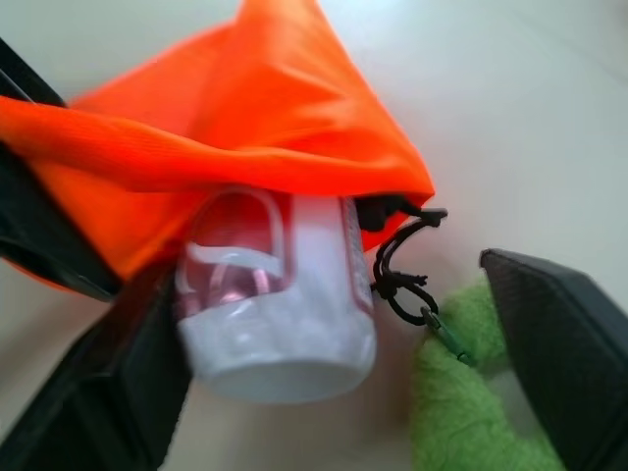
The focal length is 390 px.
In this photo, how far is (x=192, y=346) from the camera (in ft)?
0.229

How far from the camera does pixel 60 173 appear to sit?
0.081 metres

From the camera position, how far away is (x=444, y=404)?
10.1 cm

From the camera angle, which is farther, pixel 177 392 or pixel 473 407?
pixel 473 407

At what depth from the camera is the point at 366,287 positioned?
8.2cm

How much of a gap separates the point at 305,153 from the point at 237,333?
41mm

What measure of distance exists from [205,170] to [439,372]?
81mm

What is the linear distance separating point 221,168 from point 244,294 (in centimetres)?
2.4

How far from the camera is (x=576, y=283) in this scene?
69 mm

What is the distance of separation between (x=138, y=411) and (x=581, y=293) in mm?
76

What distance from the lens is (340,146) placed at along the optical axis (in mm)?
95

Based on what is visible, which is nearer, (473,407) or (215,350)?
(215,350)

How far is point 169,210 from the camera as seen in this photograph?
0.296ft

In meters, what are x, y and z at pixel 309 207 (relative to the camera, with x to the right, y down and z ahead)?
(0.000, -0.006, 0.082)

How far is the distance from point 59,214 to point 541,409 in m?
0.106

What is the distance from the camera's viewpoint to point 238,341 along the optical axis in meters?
0.065

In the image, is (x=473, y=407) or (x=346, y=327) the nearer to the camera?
(x=346, y=327)

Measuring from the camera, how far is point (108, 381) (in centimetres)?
5.7

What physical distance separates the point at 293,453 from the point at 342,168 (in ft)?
0.234

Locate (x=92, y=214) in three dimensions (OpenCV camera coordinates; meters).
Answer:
(-0.048, -0.005, 0.087)

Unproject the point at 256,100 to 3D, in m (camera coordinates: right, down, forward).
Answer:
(-0.014, -0.036, 0.104)
